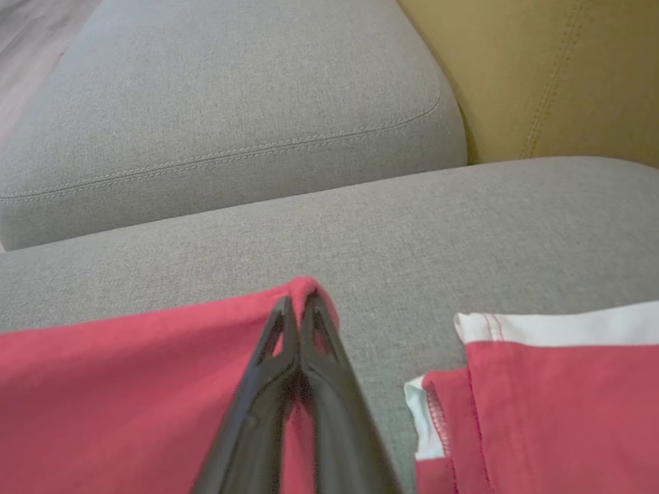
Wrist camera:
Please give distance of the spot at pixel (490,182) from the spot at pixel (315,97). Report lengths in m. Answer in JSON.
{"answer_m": 0.20}

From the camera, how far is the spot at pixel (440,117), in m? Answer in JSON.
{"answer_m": 0.40}

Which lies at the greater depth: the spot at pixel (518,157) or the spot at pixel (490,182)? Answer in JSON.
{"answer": "spot at pixel (518,157)"}

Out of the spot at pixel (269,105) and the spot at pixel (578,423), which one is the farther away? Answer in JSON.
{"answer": "spot at pixel (269,105)"}

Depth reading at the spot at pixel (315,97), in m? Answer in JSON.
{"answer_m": 0.39}

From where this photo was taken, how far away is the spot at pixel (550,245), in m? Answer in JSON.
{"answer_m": 0.22}

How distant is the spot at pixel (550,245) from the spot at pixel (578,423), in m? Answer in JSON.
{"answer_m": 0.11}

